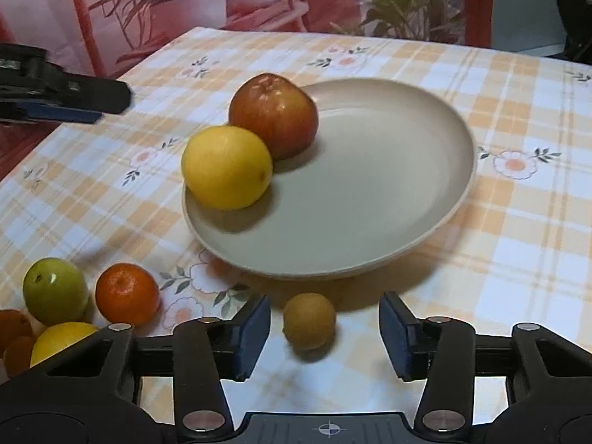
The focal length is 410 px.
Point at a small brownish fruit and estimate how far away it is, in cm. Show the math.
Pixel: (309, 321)
Endpoints: (309, 293), (309, 350)
Size in the image = 350 − 293 = 57 px
True size ≈ 2.7 cm
Distance from the camera = focal length × true size ÷ size in the image = 410 × 2.7 ÷ 57 = 19.4 cm
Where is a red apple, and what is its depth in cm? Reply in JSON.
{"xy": [274, 116], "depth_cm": 26.9}
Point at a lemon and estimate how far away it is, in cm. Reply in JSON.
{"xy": [226, 168], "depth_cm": 24.2}
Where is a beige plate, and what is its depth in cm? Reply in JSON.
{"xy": [387, 174], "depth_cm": 27.1}
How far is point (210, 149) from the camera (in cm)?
24.6
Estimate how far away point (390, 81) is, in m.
0.31
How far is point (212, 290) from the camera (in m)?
0.24
